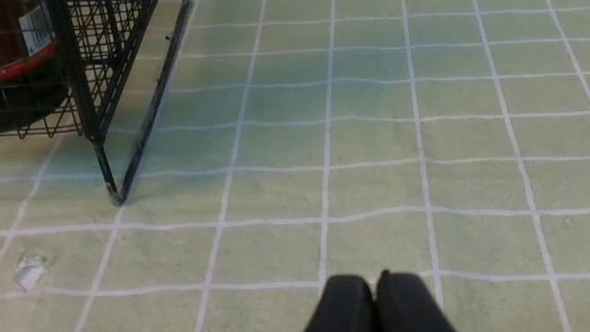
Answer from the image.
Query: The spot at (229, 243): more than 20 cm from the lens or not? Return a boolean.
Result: true
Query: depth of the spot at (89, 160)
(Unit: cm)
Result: 43.5 cm
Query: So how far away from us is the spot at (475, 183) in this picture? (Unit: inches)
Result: 15.4 in
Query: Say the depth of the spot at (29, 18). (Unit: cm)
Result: 37.1 cm
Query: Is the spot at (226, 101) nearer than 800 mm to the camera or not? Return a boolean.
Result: true
